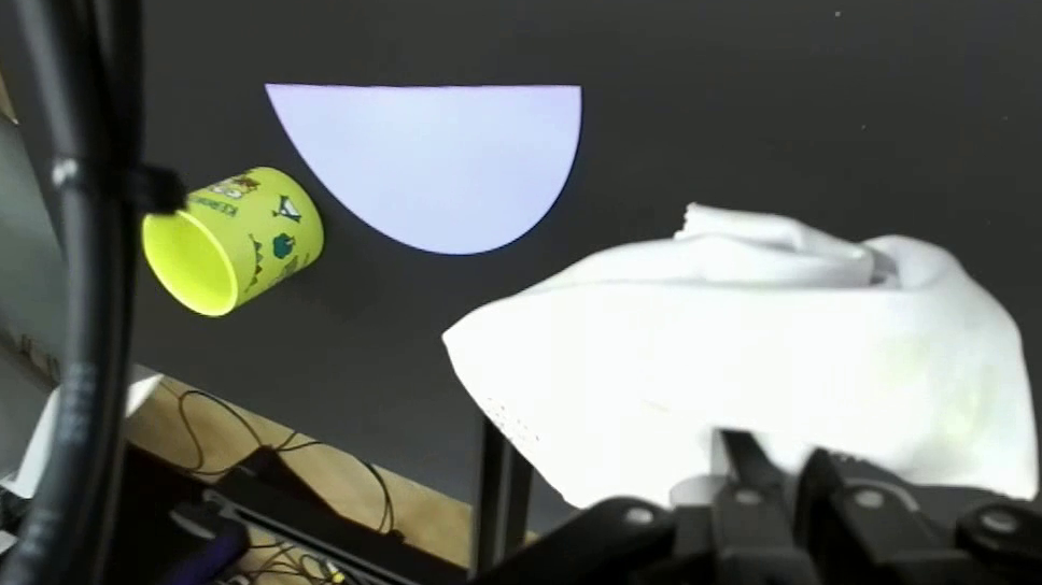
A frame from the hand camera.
Input: If one sentence says the cup is not left of centre and another says the cup is not right of centre, which sentence is correct, the second or the first?
Output: the second
Input: If this image were displayed normally, would the part of the white cloth at (799, 337) show up on the right or left half?
Output: right
